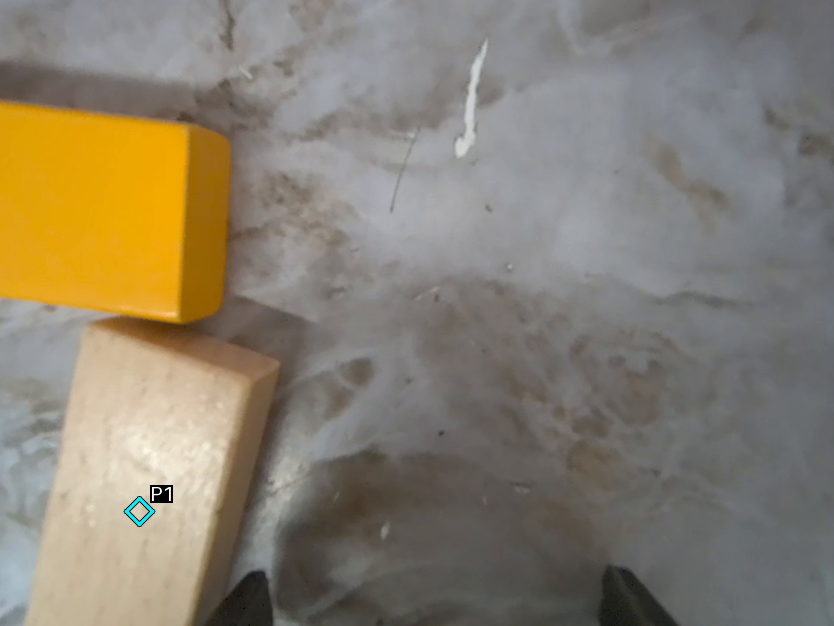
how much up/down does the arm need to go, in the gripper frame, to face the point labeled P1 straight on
up by 2.3 centimeters
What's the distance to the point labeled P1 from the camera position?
8.3 centimeters
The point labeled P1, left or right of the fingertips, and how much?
left by 5.1 centimeters
